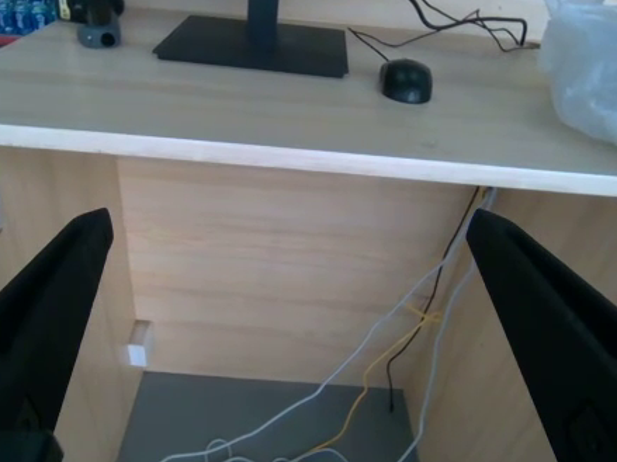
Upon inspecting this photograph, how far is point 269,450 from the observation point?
1.08m

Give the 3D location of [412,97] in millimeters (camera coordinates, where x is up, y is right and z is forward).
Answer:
(135, 103, 481)

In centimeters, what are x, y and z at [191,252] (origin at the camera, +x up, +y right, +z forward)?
(-4.7, -25.6, 97.0)

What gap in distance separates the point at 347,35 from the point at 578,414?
647mm

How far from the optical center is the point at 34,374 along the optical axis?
0.08 meters

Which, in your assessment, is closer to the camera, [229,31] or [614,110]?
[614,110]

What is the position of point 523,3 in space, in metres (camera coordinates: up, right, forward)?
(0.364, 0.340, 0.776)

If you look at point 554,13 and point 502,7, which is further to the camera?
point 502,7

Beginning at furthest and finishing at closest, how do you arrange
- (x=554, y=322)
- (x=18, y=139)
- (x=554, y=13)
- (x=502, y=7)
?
(x=502, y=7), (x=554, y=13), (x=18, y=139), (x=554, y=322)

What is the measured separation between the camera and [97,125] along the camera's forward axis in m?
0.37

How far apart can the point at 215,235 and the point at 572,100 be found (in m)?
0.68

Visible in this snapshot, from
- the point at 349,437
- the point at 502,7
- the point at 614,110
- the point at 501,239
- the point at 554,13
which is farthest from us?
the point at 349,437

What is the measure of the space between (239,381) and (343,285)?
41.1 cm

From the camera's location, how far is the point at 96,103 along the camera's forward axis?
398 mm

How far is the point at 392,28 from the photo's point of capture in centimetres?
72.5

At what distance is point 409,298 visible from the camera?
41.47 inches

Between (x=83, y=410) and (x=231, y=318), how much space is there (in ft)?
1.28

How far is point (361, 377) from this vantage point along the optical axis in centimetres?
121.4

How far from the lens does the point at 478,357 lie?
907 millimetres

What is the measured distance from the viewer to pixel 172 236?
3.092 ft

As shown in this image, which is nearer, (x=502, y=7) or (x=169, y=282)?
(x=502, y=7)

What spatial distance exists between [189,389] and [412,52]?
955 millimetres

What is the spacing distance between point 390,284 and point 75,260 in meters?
0.98
